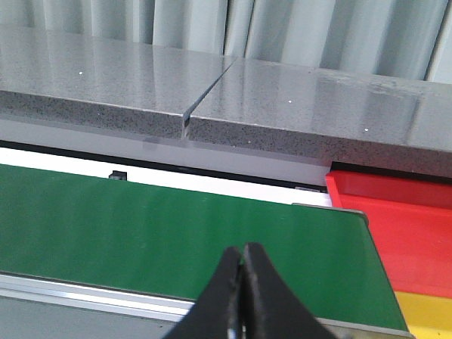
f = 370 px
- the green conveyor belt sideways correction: 5.1 inches to the left
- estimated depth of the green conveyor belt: 12.1 inches
